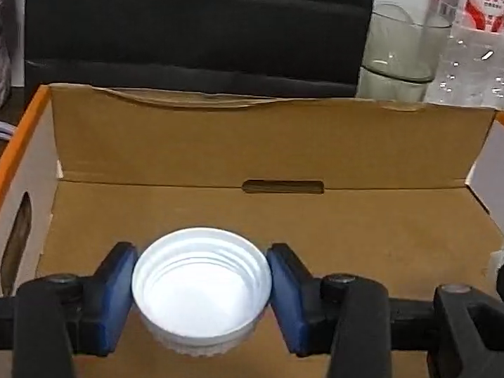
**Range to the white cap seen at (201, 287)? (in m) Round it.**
About 0.13 m from the camera.

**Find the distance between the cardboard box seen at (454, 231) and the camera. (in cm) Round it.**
Somewhere near 33 cm.

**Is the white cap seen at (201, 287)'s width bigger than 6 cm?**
No

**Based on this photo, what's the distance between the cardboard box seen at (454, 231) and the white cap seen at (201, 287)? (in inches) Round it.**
Around 10 in.

